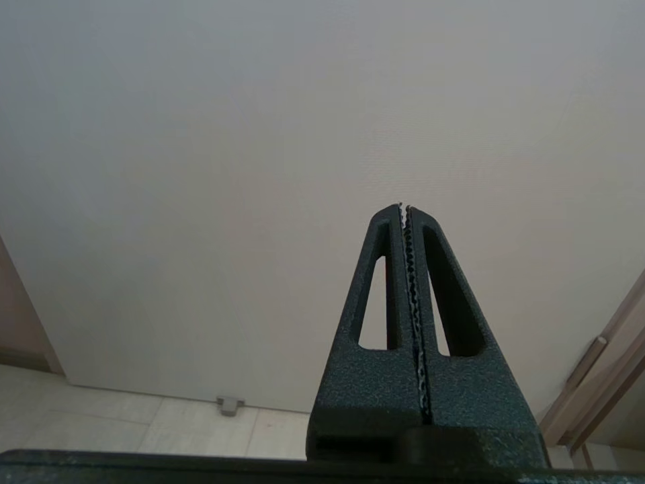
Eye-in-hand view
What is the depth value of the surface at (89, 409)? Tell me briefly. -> The depth of the surface at (89, 409) is 34.3 in.
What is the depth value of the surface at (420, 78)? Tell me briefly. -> The depth of the surface at (420, 78) is 17.9 in.
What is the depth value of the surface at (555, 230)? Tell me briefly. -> The depth of the surface at (555, 230) is 21.1 in.
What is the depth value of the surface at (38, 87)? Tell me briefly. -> The depth of the surface at (38, 87) is 20.9 in.
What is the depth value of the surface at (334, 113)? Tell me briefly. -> The depth of the surface at (334, 113) is 19.4 in.
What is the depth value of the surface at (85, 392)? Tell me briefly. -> The depth of the surface at (85, 392) is 35.5 in.
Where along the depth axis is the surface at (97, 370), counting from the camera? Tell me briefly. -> Relative to the camera, the surface at (97, 370) sits at a depth of 33.8 in.
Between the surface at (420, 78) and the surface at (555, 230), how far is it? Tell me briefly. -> distance from the surface at (555, 230) to the surface at (420, 78) is roughly 10.5 in
